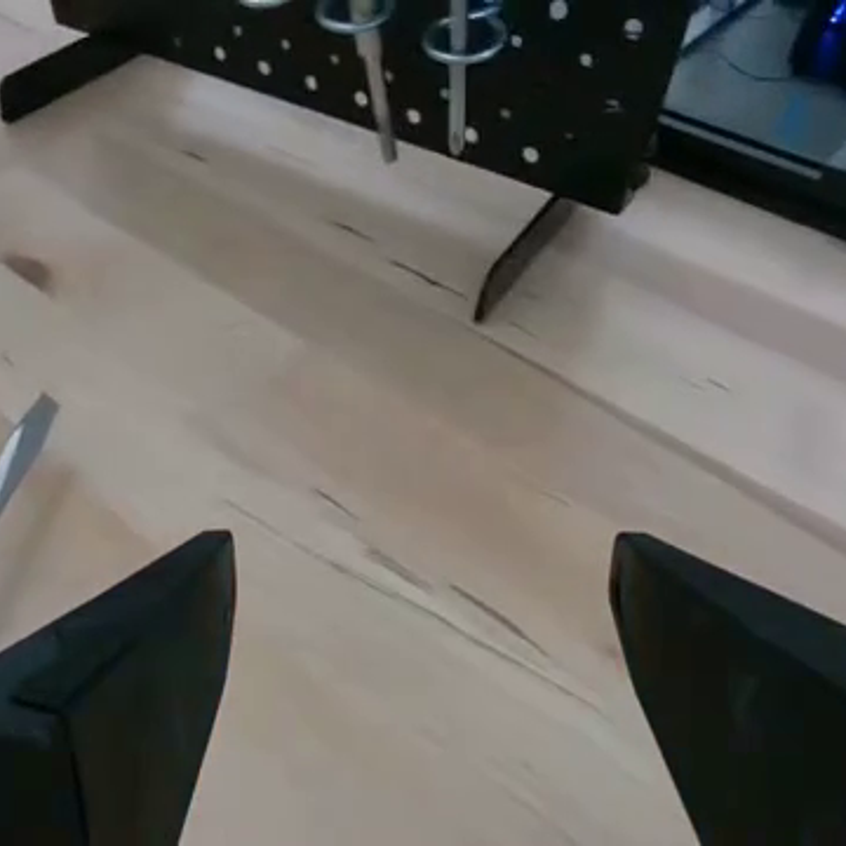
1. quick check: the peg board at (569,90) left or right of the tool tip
right
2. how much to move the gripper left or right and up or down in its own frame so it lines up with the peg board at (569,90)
0.062m to the right, then 0.073m up
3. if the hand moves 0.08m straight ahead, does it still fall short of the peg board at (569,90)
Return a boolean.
True
